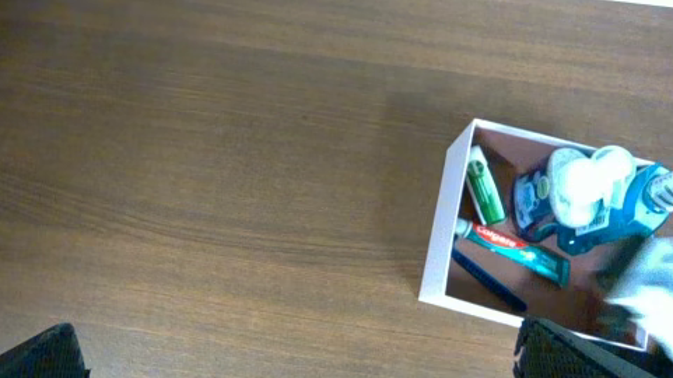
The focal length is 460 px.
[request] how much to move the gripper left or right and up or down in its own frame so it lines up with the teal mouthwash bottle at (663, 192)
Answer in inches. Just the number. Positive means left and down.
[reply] -11.8, 3.9
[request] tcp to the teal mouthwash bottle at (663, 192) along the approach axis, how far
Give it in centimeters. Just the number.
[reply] 26.9
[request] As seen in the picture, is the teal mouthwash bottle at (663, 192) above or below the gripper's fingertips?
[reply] above
